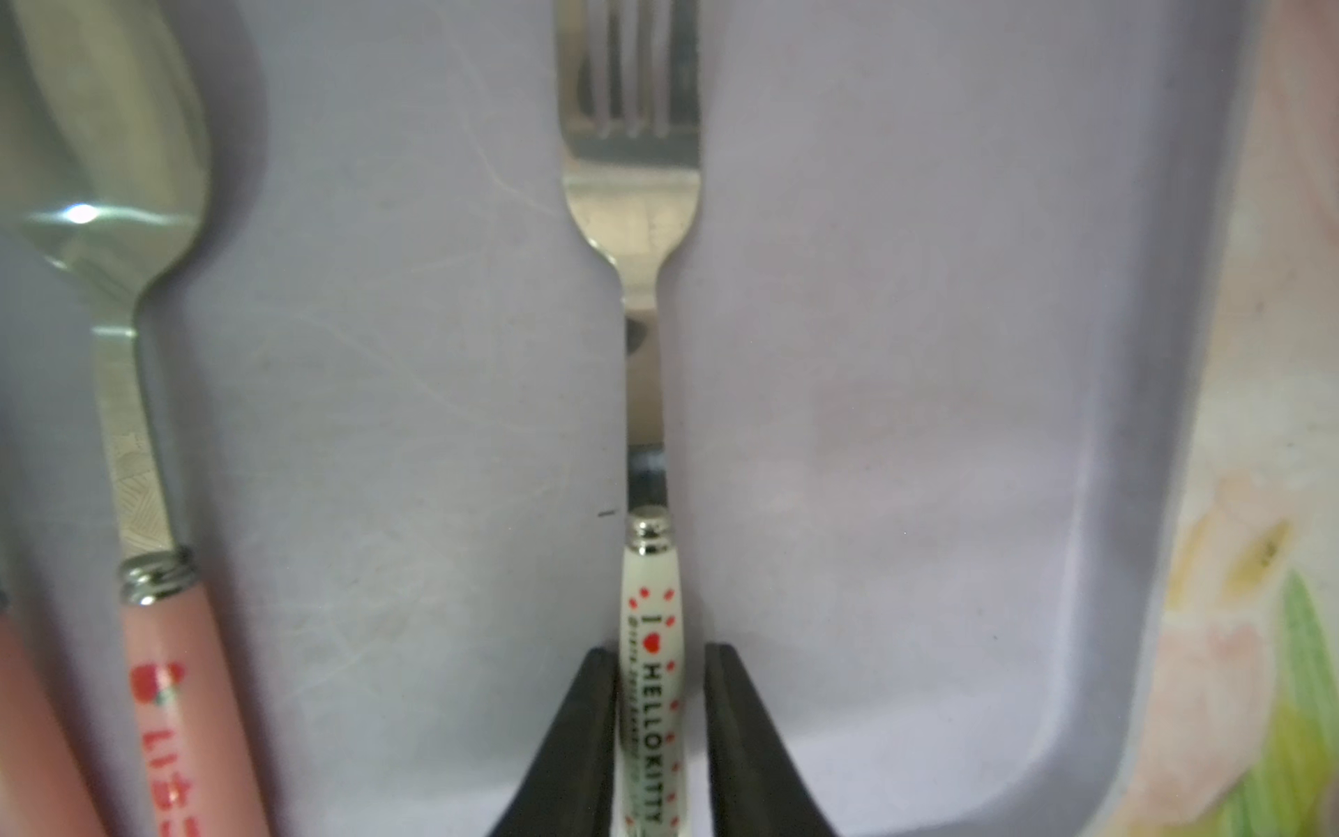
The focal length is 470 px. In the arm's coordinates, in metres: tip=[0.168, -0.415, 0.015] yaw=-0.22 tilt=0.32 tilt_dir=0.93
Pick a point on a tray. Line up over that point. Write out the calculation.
Tray: pixel (905, 363)
Where the gripper would land: (662, 674)
Offset right in the image ≈ 0.048 m
Offset up in the image ≈ 0.058 m
Image right, in the arm's axes = (cos(yaw), sin(yaw)) = (cos(-0.22), sin(-0.22)) = (0.976, -0.218)
Image up, in the arm's axes = (-sin(yaw), cos(yaw)) = (0.218, 0.976)
Move = offset right × image right + offset up × image up = 0.048 × (0.976, -0.218) + 0.058 × (0.218, 0.976) = (0.059, 0.046) m
Target = tip + move = (0.168, -0.415) + (0.059, 0.046) = (0.227, -0.369) m
Length of the move = √(0.059² + 0.046²) = 0.075 m
Lined up already (within 0.02 m)? 0.075 ≥ 0.02, so no
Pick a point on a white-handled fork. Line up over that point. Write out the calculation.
White-handled fork: pixel (646, 405)
Where the gripper would land: (662, 674)
Offset right in the image ≈ -0.003 m
Offset up in the image ≈ 0.053 m
Image right, in the arm's axes = (cos(yaw), sin(yaw)) = (cos(-0.22), sin(-0.22)) = (0.976, -0.218)
Image up, in the arm's axes = (-sin(yaw), cos(yaw)) = (0.218, 0.976)
Move = offset right × image right + offset up × image up = -0.003 × (0.976, -0.218) + 0.053 × (0.218, 0.976) = (0.009, 0.052) m
Target = tip + move = (0.168, -0.415) + (0.009, 0.052) = (0.177, -0.363) m
Length of the move = √(0.009² + 0.052²) = 0.053 m
Lined up already (within 0.02 m)? 0.053 ≥ 0.02, so no
